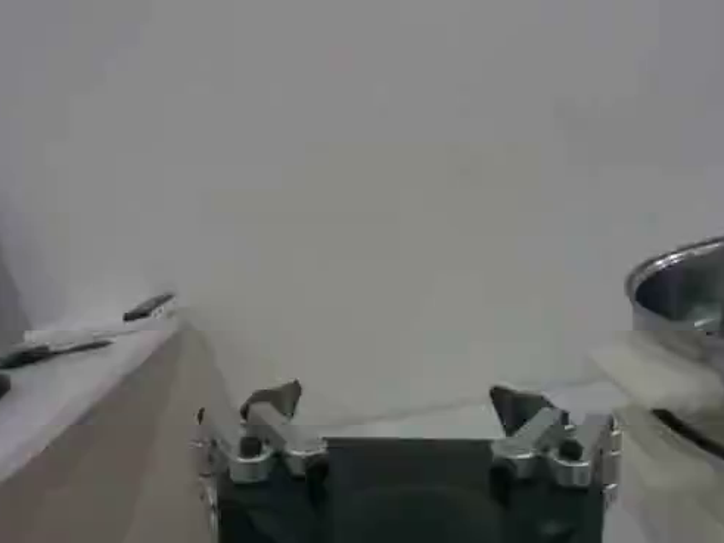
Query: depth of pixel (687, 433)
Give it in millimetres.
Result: Close to 293 millimetres.
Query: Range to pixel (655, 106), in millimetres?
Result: Close to 566 millimetres.
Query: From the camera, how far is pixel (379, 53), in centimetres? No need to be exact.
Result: Looks like 58 centimetres.
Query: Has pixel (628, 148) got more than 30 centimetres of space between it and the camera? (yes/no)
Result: Yes
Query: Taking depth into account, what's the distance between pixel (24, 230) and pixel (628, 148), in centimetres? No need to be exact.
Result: approx 78 centimetres
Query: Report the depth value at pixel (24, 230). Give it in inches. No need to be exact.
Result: 26 inches, roughly.
